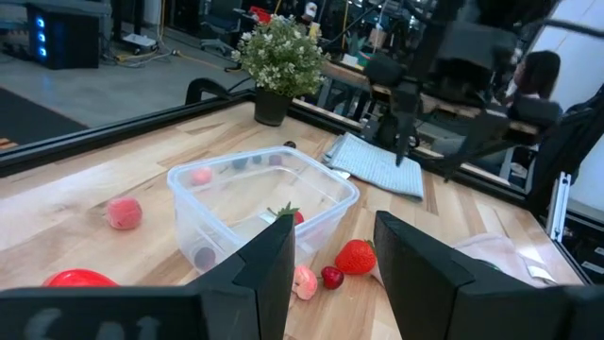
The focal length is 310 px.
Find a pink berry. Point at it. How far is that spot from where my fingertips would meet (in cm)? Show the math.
Where the fingertips would meet: at (333, 226), depth ≈ 11.0 cm
Pink berry: at (125, 212), depth ≈ 29.2 cm
Ahead = object depth - fingertip depth = 29.2 - 11.0 = 18.2 cm
Right of the fingertips ≈ -18.4 cm
Down from the fingertips ≈ 1.9 cm
Straight-line distance = √(ahead² + right² + down²) = √(18.2² + (-18.4)² + 1.9²) = 26.0 cm
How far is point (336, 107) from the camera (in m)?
2.991
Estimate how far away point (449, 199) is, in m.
0.613
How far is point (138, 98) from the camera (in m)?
2.708
